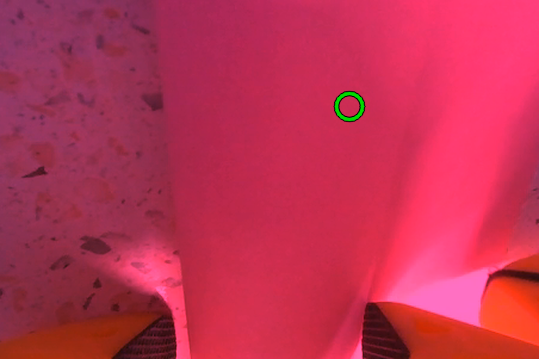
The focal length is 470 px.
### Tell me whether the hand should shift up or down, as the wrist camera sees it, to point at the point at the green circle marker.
up

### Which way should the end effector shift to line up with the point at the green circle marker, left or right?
right

